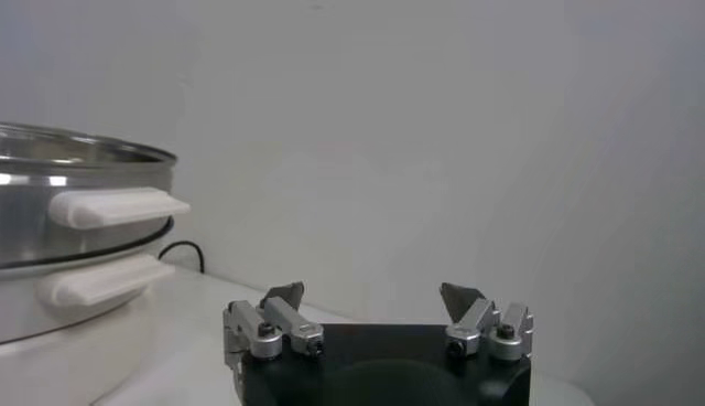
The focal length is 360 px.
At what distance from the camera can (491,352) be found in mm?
150

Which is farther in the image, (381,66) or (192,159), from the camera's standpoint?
(192,159)

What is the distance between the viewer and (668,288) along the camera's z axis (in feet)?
1.530

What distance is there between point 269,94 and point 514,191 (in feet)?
1.329

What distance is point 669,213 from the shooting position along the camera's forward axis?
17.94 inches

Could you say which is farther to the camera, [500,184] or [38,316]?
[500,184]

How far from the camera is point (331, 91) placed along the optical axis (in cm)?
55.9

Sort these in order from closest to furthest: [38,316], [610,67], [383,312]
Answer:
1. [38,316]
2. [610,67]
3. [383,312]

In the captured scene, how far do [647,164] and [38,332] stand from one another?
2.126 feet

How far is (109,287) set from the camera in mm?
265

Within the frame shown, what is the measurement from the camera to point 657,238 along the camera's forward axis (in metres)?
0.462

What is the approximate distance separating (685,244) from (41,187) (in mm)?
667

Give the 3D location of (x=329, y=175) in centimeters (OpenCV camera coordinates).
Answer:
(-4.2, -4.5, 57.2)

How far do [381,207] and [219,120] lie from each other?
0.314 m

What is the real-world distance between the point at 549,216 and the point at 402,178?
208 millimetres

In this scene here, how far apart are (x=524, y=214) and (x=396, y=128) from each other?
219 millimetres

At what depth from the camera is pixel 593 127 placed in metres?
0.466

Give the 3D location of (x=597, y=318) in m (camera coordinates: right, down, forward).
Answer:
(0.331, 0.156, 0.491)

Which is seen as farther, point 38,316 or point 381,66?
point 381,66

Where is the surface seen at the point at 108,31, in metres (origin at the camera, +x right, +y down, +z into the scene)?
(-0.443, -0.309, 0.638)

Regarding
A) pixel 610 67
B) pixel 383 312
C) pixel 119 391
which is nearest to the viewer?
pixel 119 391

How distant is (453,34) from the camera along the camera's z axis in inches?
19.68

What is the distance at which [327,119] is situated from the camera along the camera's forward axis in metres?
0.565
